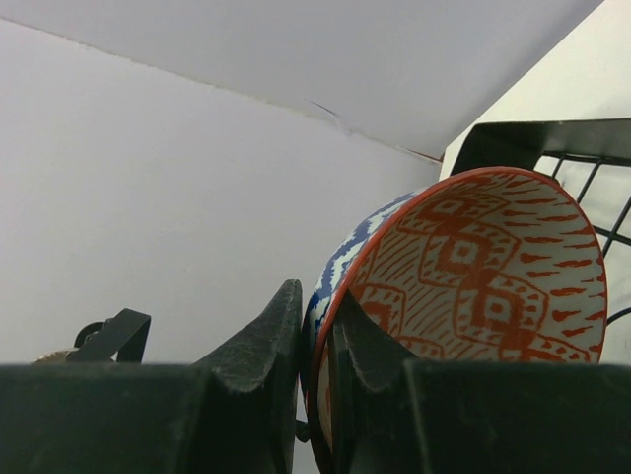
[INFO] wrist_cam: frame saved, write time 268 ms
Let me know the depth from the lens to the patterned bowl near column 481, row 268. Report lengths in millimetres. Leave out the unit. 162
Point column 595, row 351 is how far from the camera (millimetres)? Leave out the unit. 150
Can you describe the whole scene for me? A dark gripper is at the bottom of the view, with a patterned bowl tilted on its side between its fingers. Behind the bowl on the right is a dark rack with thin bars, next to a pale surface. Plain grey-white surfaces fill much of the rest of the view.
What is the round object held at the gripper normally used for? It is a bowl, normally used for holding or serving food.
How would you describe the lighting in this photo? Dim, soft and greyish.
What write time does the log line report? The log line reports a write time of 268 ms.
